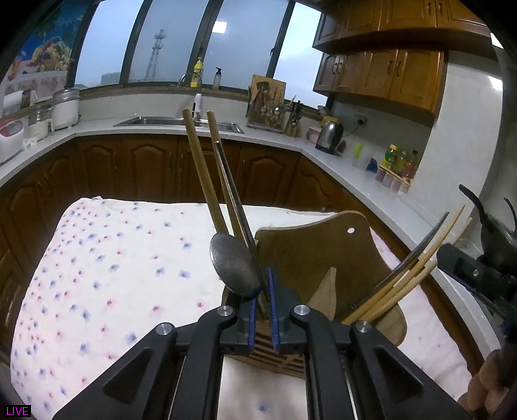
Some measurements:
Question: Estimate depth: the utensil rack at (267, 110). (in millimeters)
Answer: It's about 1291 mm away.

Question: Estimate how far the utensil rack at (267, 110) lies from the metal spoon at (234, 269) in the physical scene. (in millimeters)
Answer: Straight line: 1463 mm.

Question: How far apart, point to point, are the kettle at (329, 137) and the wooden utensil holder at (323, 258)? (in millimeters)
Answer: They're about 1225 mm apart.

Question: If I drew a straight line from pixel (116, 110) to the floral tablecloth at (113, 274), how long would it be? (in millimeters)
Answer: 1627 mm or so.

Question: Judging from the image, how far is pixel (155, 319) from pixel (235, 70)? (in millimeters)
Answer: Around 1794 mm, point to point.

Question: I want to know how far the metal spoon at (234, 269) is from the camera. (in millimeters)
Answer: Close to 88 mm.

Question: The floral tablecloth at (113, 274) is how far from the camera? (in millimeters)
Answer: About 227 mm from the camera.

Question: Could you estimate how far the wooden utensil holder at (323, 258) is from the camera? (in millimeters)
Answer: I'd say 161 mm.

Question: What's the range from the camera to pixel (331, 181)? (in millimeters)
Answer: Close to 861 mm.

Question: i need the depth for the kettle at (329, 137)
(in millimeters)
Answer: It's 1167 mm away.

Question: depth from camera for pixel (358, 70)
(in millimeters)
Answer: Approximately 920 mm.

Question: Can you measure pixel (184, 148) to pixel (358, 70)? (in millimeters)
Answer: Best guess: 1226 mm.

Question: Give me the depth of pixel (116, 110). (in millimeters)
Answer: 1097 mm.

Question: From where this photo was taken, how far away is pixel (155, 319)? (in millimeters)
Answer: It's about 200 mm away.

